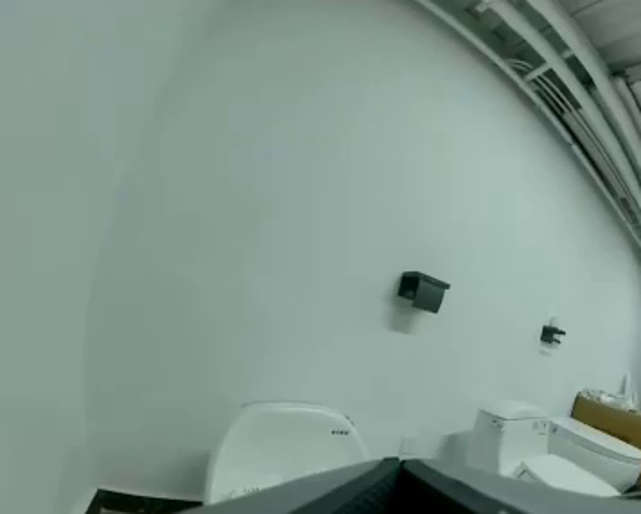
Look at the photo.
(1) Which is nearer to the camera, would you say: the toilet at [284, 446] or point [178, 345]? Answer in a sentence.
Solution: The toilet at [284, 446] is the nearer one.
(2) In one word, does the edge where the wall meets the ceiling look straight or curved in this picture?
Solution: Curved
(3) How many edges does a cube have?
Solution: Twelve edges
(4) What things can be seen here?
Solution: There are white bathroom fixtures, two dark wall fittings, a brown box, ceiling pipes and part of a gripper.
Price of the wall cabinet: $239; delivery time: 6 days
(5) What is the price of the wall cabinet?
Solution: The wall cabinet costs $239.
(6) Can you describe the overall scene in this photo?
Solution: The photo shows a plain, pale wall with white bathroom fixtures standing along the bottom and two small dark fittings mounted on the wall. Pipes run along the ceiling at the upper right. The view is curved, as if taken through a wide-angle lens, and part of a dark gripper shows at the bottom edge.
